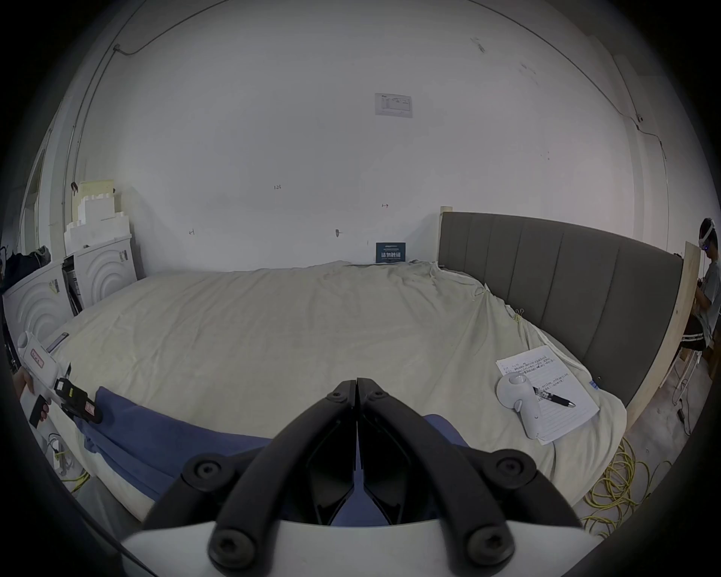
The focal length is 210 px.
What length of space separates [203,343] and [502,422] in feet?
2.147

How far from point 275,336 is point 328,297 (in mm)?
257

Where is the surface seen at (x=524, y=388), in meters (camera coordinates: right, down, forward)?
(0.274, 0.167, 0.262)

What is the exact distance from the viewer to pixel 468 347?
1.396 feet

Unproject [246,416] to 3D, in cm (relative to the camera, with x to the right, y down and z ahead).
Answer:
(-18.7, 20.7, 27.6)

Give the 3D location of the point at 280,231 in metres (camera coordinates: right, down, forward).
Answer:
(-0.465, -0.333, 1.147)

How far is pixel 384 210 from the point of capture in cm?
115.7

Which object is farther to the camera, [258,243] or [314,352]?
[258,243]

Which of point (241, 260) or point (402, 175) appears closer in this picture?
point (402, 175)

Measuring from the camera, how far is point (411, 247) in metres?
1.240

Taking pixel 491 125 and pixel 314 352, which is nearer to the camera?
pixel 314 352

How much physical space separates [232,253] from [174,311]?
0.673m

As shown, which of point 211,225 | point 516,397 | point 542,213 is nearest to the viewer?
point 516,397

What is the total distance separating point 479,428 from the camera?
248mm

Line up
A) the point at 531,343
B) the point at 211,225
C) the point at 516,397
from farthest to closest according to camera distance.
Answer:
1. the point at 211,225
2. the point at 531,343
3. the point at 516,397

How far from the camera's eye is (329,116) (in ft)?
3.087

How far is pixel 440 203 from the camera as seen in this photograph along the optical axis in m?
1.160

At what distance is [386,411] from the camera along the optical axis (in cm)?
7.2

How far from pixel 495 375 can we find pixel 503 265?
15.80 inches

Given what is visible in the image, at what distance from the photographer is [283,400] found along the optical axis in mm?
316

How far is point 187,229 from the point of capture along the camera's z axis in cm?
107.3

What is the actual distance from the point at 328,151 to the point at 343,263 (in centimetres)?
64.7

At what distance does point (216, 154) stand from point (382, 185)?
3.440ft
